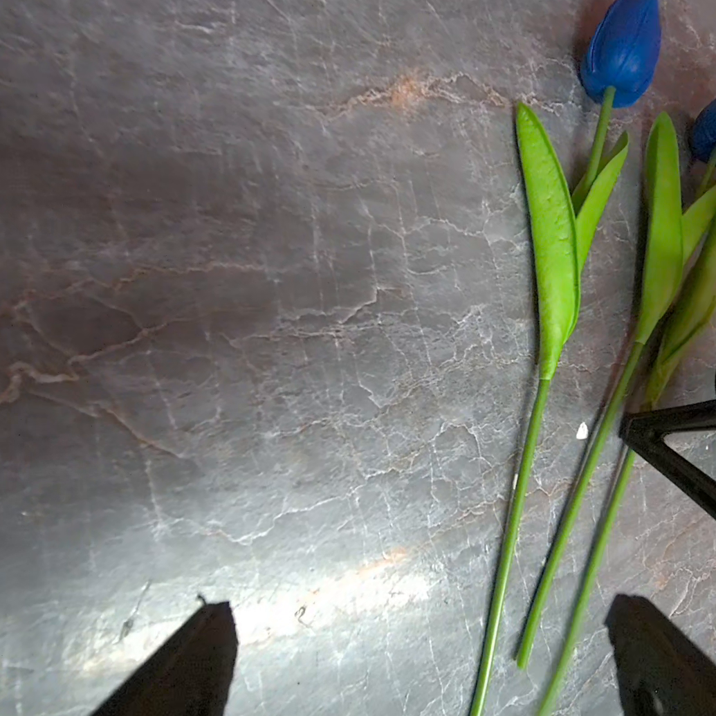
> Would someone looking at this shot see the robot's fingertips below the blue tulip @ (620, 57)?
yes
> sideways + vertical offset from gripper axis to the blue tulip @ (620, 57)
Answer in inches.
3.5 in to the right, then 4.2 in up
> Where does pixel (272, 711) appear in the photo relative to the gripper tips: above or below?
below
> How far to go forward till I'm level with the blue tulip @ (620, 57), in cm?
17.9 cm
